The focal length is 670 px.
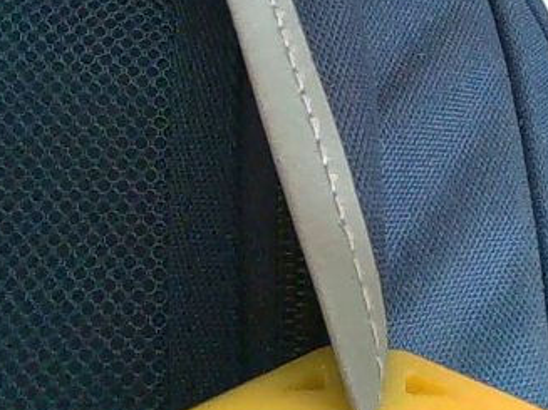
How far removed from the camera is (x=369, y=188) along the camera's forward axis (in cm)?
9.4

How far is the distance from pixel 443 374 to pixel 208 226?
0.135 ft

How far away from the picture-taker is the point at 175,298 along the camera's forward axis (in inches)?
4.00

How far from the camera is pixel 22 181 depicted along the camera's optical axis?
103 mm

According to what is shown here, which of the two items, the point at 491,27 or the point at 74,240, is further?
the point at 491,27

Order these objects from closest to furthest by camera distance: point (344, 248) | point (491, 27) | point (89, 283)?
point (344, 248) < point (89, 283) < point (491, 27)

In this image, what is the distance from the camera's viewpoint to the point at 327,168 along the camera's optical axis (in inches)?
3.23

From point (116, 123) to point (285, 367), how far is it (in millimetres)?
47

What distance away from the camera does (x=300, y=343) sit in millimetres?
93

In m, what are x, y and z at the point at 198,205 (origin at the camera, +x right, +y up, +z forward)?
(-0.011, 0.000, 0.104)

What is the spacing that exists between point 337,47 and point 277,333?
0.04 meters

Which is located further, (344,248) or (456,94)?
(456,94)

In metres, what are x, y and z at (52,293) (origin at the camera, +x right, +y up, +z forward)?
(-0.031, -0.012, 0.100)

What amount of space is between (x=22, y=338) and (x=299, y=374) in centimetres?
4.1

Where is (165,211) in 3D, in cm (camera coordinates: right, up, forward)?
(-1.6, -0.1, 10.5)

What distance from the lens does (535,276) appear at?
0.12 m

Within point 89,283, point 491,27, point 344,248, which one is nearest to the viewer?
point 344,248

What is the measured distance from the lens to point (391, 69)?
113 mm

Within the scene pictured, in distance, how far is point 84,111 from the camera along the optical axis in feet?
0.35

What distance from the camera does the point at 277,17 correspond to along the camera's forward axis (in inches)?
3.50
